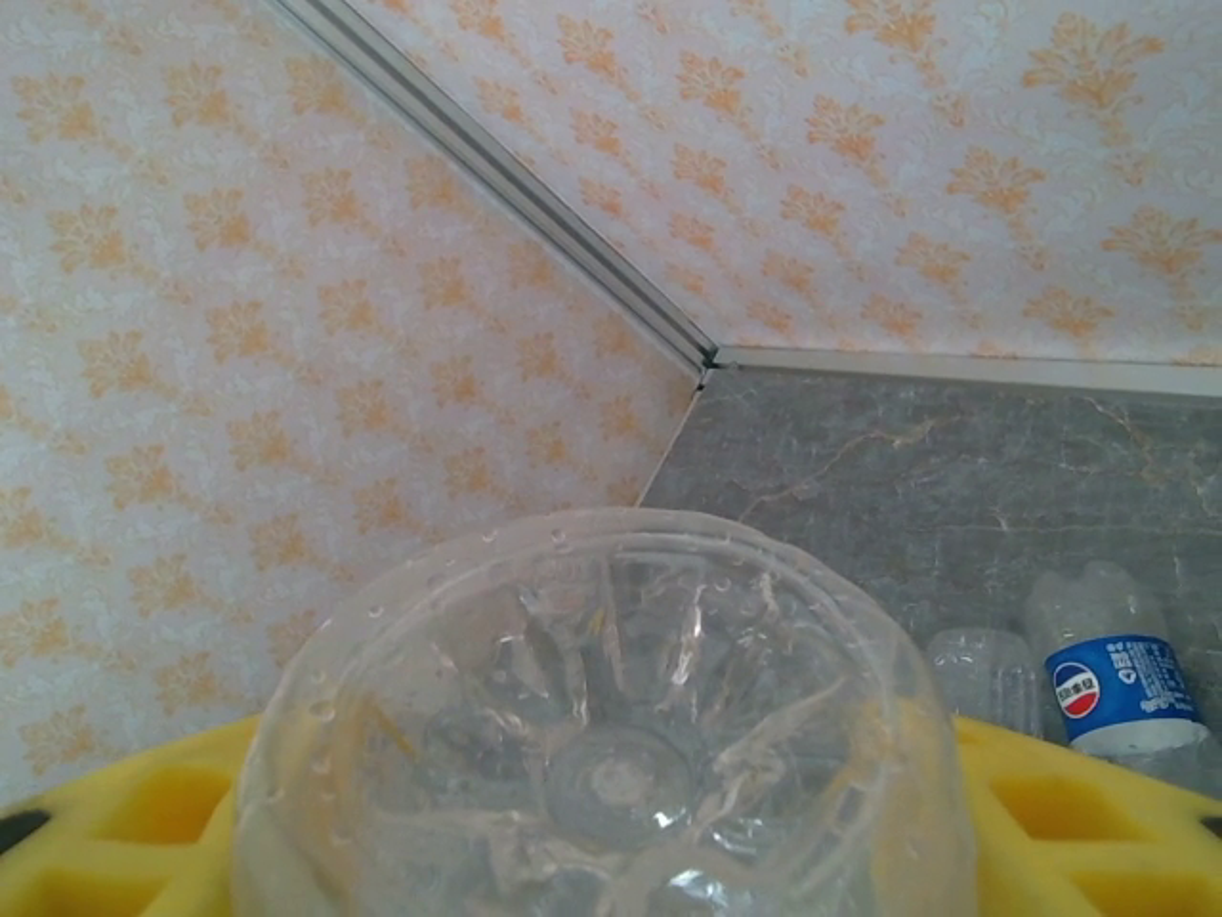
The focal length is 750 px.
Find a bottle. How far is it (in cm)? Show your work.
Location: (1096, 631)
Opposite edges: (1062, 716), (1177, 665)
Apparent span = sqrt((1177 - 1062)^2 + (716 - 665)^2) = 126 px
Physical span ≈ 5.8 cm
Distance = focal length * physical span / apparent span = 750 * 5.8 / 126 = 34.5 cm
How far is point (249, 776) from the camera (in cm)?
7.0
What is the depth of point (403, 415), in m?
0.716
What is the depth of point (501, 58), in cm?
58.0
